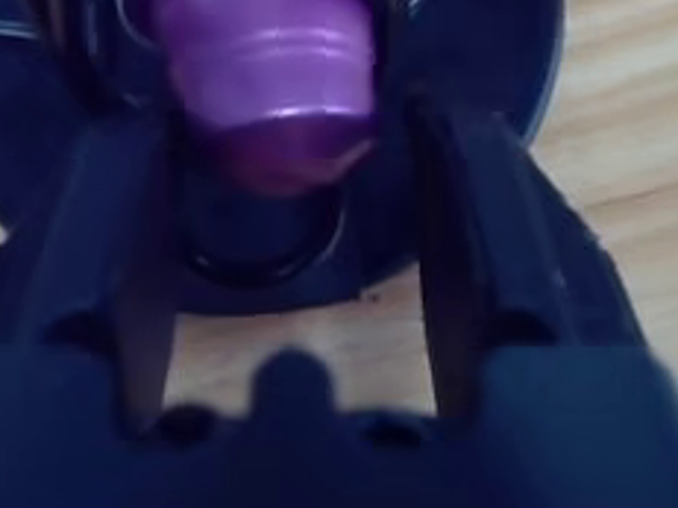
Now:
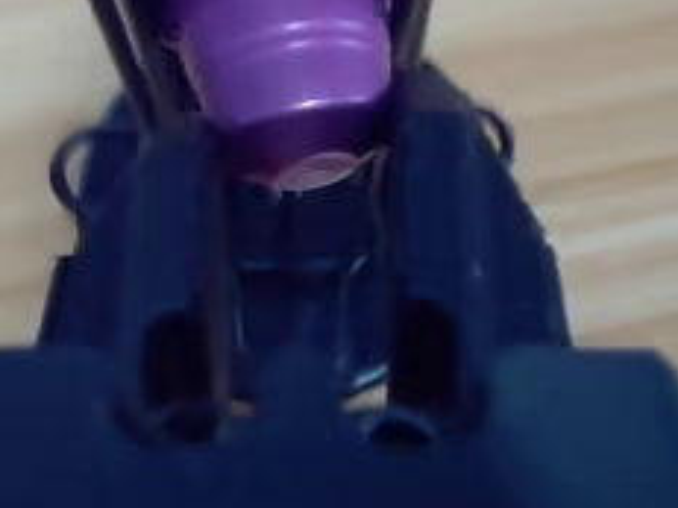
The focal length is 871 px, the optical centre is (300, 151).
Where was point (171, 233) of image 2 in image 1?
on the gripper
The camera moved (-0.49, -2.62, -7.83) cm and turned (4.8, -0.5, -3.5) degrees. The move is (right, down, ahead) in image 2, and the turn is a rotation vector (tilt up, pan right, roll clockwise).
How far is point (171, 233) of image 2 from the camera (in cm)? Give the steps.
In image 1: it moves with the camera, so can't triangulate
Depth ~ 8.0 cm
